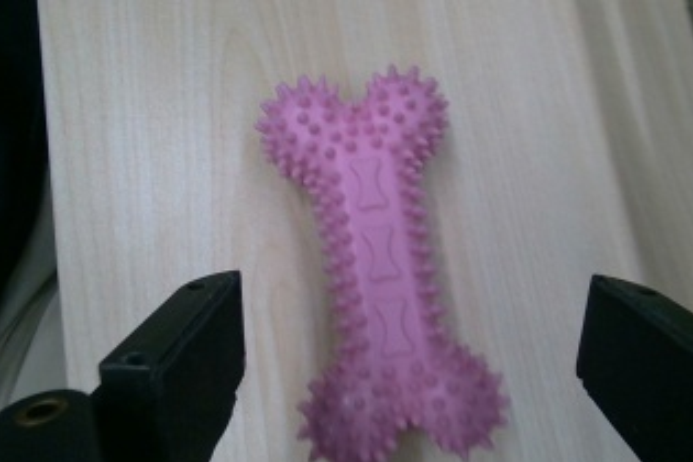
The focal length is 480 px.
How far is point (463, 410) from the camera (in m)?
0.126
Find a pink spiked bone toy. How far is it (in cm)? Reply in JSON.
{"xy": [405, 379], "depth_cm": 12.7}
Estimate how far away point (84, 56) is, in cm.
16.9
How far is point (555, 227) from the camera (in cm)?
16.5
